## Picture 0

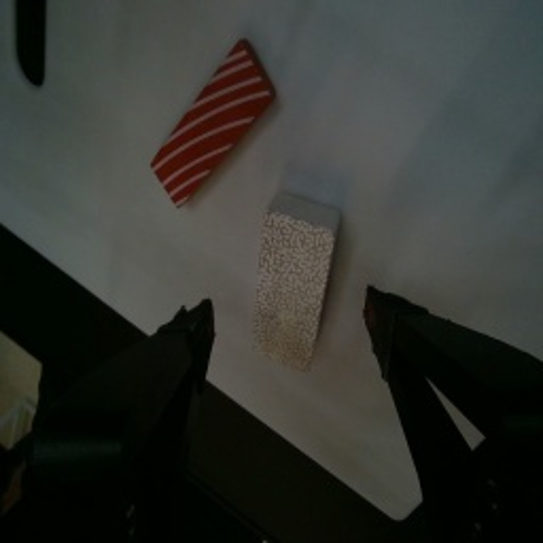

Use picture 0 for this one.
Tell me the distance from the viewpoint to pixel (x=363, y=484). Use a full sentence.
Pixel (x=363, y=484) appears at a camera distance of 0.242 m.
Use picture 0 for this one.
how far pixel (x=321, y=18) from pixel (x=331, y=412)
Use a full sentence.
Measured in 3D, the distance from pixel (x=321, y=18) to pixel (x=331, y=412) is 0.179 m.
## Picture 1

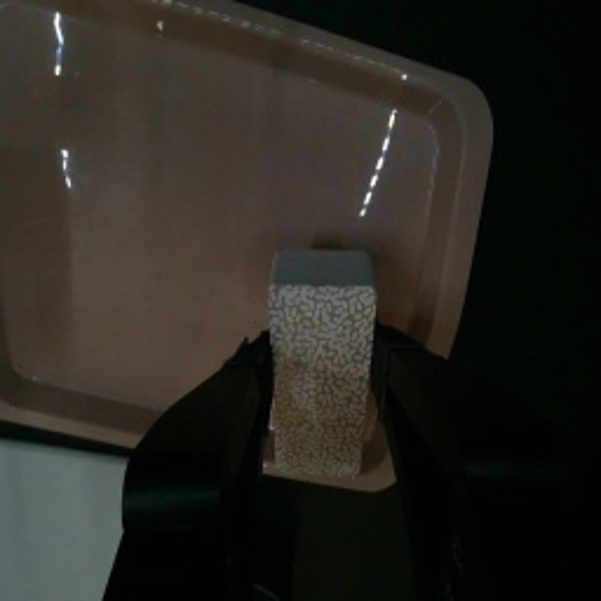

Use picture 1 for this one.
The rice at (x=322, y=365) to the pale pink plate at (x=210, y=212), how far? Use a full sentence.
The distance separating the rice at (x=322, y=365) and the pale pink plate at (x=210, y=212) is roughly 0.065 m.
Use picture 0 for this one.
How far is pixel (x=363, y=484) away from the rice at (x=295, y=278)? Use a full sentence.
Between pixel (x=363, y=484) and the rice at (x=295, y=278), the distance is 0.141 m.
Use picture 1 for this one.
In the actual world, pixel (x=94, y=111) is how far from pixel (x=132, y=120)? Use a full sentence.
Pixel (x=94, y=111) and pixel (x=132, y=120) are 0.015 m apart.
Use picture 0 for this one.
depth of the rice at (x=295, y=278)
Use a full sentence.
The rice at (x=295, y=278) is at a depth of 0.179 m.
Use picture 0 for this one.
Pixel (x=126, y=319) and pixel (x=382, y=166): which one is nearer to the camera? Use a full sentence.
Of pixel (x=126, y=319) and pixel (x=382, y=166), the one in front from the camera's view is pixel (x=382, y=166).
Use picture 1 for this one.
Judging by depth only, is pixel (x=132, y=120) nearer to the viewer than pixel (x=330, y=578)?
Yes.
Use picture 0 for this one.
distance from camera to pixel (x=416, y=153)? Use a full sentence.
Relative to the camera, pixel (x=416, y=153) sits at a depth of 0.160 m.
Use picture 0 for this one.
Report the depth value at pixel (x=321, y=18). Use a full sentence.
Pixel (x=321, y=18) is at a depth of 0.155 m.
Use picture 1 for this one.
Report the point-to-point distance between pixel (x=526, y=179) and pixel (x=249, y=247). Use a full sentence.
Pixel (x=249, y=247) lies at a distance from pixel (x=526, y=179) of about 0.112 m.
